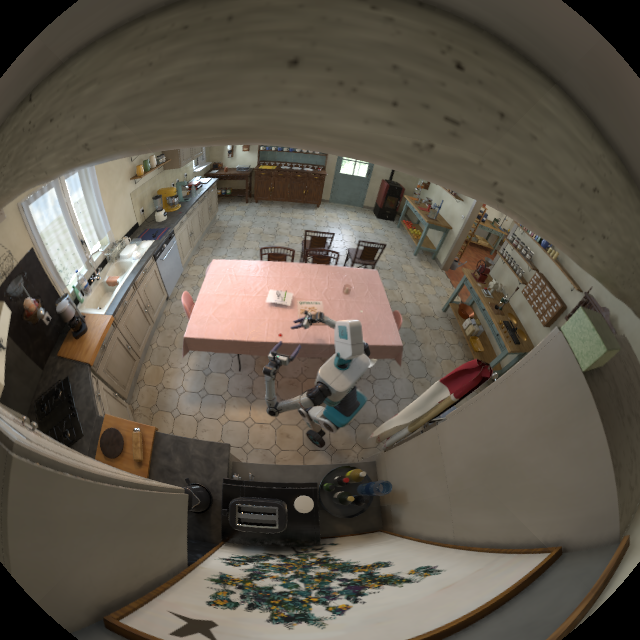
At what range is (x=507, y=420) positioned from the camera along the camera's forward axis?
52.3cm

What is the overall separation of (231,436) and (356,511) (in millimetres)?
1366

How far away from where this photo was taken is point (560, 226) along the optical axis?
0.820 ft

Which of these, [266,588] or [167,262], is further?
[167,262]

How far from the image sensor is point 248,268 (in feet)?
7.963

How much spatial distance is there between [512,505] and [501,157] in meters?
0.845

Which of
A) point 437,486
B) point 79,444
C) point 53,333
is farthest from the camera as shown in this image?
point 53,333

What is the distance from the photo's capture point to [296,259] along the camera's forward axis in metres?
3.903

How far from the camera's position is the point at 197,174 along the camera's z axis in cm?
412.9

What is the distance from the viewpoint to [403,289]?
3826 mm

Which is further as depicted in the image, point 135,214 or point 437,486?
point 135,214

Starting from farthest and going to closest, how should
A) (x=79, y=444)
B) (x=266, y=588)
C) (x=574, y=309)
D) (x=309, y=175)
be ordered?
(x=309, y=175) > (x=574, y=309) > (x=79, y=444) > (x=266, y=588)

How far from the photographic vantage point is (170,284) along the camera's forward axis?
284.0 cm

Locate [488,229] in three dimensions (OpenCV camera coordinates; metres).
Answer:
(4.551, -2.444, 5.103)

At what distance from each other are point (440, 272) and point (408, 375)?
270.8 cm

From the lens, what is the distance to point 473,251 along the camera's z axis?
18.271 feet

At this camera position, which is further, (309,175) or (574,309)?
(309,175)

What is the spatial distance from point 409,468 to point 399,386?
169.0cm

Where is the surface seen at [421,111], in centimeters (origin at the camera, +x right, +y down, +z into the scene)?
(12.2, -25.1, 19.6)

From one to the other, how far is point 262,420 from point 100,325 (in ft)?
5.832

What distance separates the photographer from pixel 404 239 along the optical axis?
5.061 metres

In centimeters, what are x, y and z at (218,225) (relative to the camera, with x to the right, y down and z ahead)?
(-206.3, -192.1, 436.0)

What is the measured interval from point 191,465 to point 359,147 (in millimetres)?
1551
